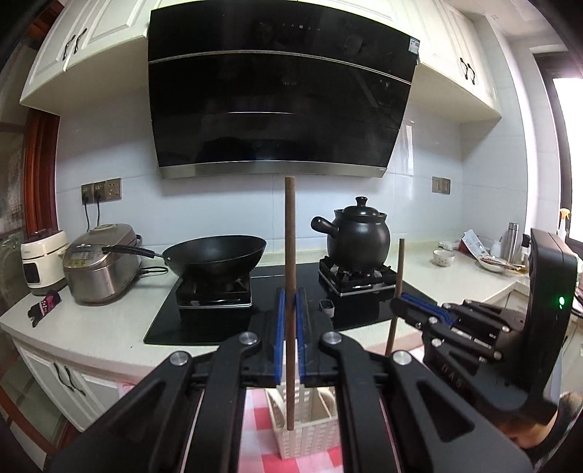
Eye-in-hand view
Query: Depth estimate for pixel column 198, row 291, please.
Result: It's about 564 millimeters away.
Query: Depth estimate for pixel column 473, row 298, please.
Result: It's about 549 millimeters away.
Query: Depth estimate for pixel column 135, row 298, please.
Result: It's about 580 millimeters away.
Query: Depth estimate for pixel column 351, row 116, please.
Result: It's about 679 millimeters away.
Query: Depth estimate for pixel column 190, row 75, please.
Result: It's about 489 millimeters away.
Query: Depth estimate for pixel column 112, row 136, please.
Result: It's about 680 millimeters away.
